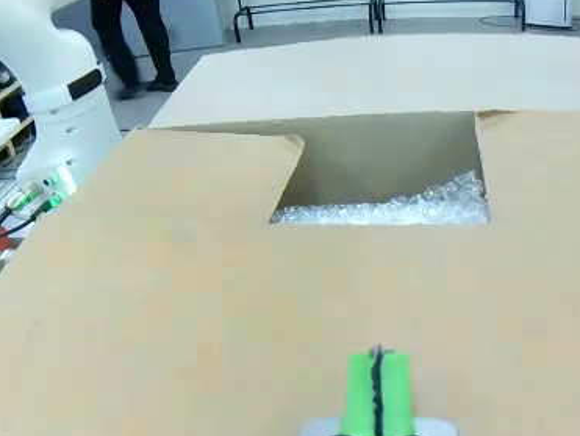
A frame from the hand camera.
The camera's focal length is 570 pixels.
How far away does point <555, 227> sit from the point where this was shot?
0.213 meters, roughly.
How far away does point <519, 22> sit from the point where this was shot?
3.490 meters, roughly.
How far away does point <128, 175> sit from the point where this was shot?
0.324 meters, roughly.
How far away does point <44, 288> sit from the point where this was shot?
0.228 meters, roughly.
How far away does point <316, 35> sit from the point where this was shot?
3.746 meters, roughly.
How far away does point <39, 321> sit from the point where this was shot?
0.210 meters, roughly.
